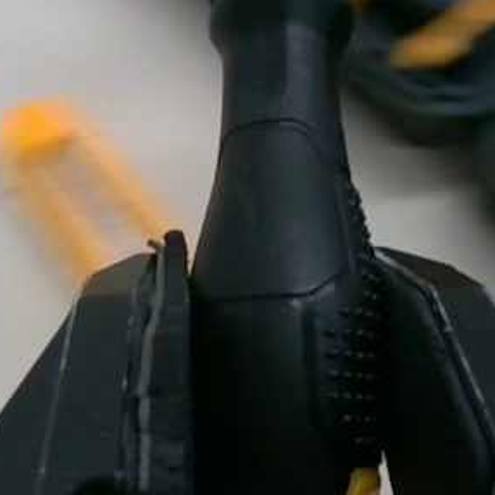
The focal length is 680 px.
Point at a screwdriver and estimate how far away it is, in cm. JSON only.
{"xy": [287, 316], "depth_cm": 8.0}
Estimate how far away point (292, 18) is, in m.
0.100
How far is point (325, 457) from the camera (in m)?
0.078
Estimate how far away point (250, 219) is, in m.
0.088
